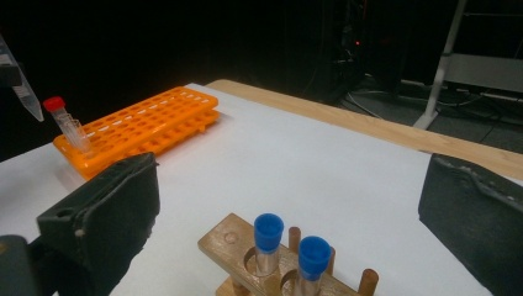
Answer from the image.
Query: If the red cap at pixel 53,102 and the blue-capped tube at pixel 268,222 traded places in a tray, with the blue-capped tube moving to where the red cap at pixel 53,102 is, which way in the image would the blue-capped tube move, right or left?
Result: left
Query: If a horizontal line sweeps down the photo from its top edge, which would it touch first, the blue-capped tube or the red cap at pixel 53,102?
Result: the red cap
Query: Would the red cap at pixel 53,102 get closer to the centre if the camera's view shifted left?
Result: yes
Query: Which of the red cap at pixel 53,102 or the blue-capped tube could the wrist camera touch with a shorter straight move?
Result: the blue-capped tube
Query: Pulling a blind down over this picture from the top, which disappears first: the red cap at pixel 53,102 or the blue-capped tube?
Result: the red cap
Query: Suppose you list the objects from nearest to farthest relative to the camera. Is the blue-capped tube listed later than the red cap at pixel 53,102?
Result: no
